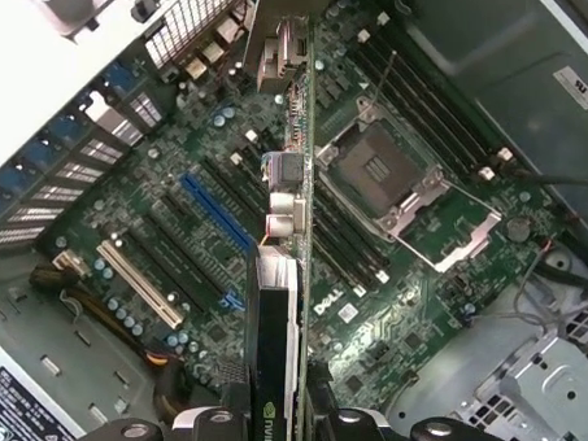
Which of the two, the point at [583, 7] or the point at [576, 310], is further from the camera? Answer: point at [576, 310]
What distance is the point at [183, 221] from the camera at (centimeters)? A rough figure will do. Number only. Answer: 40
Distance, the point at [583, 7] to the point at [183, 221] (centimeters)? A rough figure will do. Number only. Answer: 29
